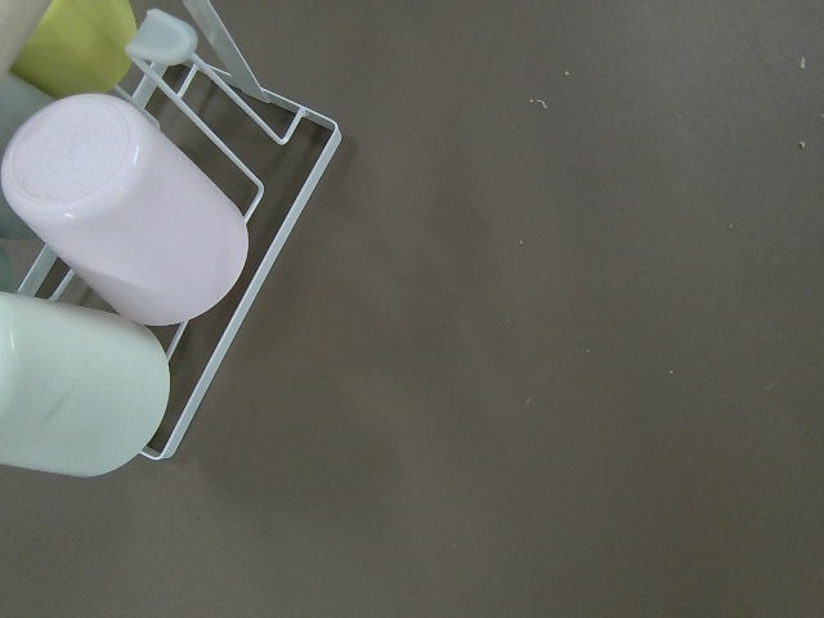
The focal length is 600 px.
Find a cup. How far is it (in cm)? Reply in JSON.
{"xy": [112, 196], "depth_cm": 21.3}
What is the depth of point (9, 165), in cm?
21.6
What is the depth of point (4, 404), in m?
0.203
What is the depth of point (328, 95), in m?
0.388
